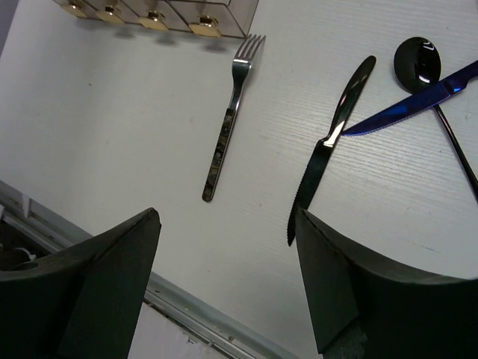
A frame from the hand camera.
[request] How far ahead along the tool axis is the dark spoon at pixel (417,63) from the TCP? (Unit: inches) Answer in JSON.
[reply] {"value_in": 7.1}
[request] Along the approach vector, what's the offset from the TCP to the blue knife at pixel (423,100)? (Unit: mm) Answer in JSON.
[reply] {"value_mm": 159}
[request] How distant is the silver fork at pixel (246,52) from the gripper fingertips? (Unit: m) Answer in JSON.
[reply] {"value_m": 0.263}
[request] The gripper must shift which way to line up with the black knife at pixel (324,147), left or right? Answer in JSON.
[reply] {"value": "right"}
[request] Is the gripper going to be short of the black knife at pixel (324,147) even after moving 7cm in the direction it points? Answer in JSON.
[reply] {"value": true}
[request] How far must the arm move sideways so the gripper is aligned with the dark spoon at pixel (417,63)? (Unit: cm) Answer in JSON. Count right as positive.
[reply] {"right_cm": 17.4}
